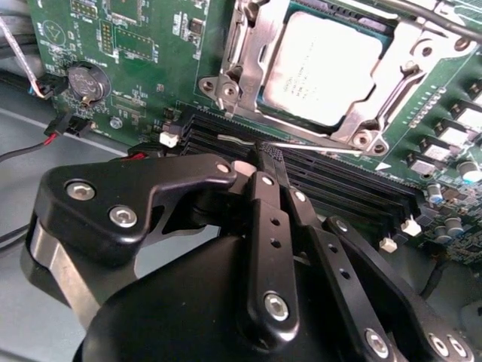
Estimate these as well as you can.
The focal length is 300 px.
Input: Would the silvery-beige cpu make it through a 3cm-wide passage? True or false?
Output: false
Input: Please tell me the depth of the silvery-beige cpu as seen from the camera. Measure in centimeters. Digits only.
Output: 13
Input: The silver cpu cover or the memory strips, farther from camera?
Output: memory strips
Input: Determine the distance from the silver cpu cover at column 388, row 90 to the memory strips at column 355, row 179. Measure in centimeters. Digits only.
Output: 6
